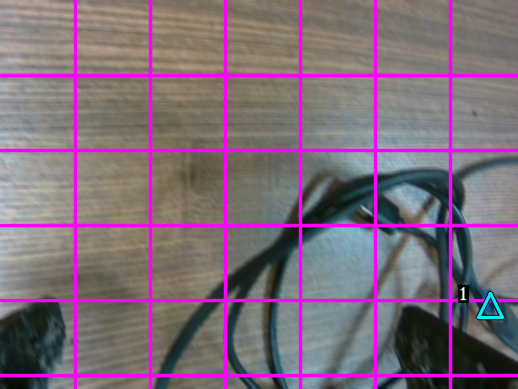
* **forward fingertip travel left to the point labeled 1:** 0.075 m.
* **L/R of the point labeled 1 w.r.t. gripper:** Right.
